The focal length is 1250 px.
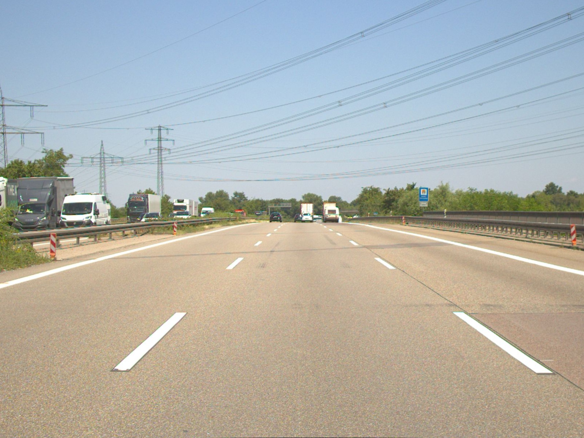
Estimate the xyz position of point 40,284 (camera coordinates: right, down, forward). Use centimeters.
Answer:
(-477, 123, 2378)

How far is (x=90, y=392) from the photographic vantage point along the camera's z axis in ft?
33.5

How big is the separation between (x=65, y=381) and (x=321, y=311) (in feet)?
24.7

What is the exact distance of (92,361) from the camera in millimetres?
12176

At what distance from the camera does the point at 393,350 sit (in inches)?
515

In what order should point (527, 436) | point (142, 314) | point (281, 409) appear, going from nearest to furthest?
point (527, 436)
point (281, 409)
point (142, 314)

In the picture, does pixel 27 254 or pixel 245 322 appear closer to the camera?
pixel 245 322

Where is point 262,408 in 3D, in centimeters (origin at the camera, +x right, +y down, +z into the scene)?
(-22, 143, 947)

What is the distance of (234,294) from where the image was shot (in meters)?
20.8

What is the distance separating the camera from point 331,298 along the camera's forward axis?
20.0m

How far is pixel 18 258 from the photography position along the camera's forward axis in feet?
101

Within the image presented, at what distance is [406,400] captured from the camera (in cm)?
987

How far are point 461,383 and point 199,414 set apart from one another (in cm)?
259

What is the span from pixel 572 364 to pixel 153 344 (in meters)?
4.54

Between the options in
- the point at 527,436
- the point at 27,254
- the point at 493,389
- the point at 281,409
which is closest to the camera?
the point at 527,436

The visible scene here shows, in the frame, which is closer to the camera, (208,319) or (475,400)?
(475,400)

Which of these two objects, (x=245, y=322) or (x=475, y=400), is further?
(x=245, y=322)

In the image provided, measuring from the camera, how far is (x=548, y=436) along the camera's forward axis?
8340 mm

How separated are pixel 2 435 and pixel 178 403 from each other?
174 cm

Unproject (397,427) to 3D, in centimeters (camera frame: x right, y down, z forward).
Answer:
(73, 144, 865)

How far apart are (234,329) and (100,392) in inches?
198

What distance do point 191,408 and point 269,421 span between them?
2.74ft

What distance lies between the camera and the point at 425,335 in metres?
14.5
